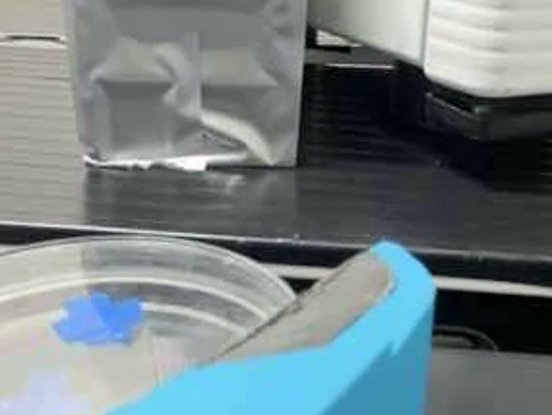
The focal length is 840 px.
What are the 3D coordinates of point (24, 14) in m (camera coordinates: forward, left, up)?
(0.650, 0.188, 0.146)

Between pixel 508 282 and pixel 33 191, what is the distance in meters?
0.18

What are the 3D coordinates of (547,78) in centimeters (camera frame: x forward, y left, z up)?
(30.3, -10.0, 4.8)

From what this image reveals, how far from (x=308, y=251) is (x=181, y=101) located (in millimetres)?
95

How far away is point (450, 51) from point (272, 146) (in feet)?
0.27

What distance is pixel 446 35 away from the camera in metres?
0.31

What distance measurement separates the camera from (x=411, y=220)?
0.30m

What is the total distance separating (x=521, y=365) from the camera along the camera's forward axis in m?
0.19

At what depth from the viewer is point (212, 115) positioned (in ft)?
1.12

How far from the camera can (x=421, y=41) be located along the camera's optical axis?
0.33 m

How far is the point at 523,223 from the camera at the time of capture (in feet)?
0.96

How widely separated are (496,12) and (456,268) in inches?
3.64

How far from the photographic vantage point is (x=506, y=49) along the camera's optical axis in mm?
294

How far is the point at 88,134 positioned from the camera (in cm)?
34.7

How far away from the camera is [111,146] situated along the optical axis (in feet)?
1.14

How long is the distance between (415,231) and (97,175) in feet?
0.43

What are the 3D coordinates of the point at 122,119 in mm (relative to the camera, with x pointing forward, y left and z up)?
(344, 61, 36)

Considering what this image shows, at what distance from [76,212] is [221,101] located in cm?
7.3
